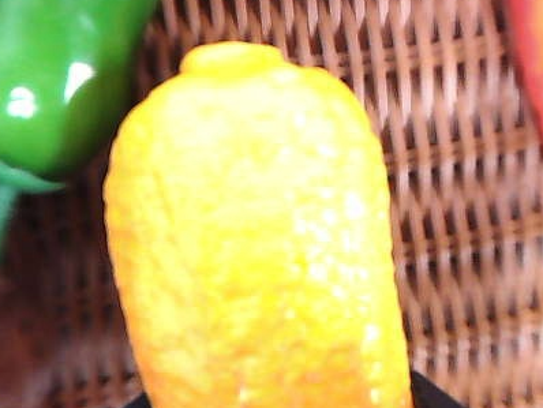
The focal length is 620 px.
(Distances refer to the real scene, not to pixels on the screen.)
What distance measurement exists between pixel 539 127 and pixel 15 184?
0.114 meters

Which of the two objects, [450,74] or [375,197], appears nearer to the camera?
[375,197]

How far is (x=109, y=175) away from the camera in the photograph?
0.095 m

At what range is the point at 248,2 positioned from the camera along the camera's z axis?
143 mm

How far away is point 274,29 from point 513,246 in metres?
0.075

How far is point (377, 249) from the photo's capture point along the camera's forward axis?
0.303 ft

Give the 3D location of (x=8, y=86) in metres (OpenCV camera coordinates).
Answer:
(-0.046, -0.021, 0.113)

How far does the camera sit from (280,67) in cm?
9.2

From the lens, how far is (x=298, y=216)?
0.086m

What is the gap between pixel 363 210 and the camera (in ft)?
0.296

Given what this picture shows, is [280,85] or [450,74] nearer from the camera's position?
[280,85]

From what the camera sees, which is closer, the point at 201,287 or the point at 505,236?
the point at 201,287

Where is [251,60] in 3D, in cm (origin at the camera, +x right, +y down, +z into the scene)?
(-0.3, -2.1, 9.2)

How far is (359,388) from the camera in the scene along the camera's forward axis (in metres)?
0.089

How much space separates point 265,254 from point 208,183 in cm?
1.3

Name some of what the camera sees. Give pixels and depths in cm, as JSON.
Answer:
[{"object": "basket", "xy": [461, 255], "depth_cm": 14.5}, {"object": "corn", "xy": [257, 296], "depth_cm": 8.6}, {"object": "green pepper", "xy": [53, 37], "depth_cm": 11.4}]

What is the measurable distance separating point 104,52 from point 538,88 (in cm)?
9.0

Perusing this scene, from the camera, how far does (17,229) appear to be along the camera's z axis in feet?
0.451
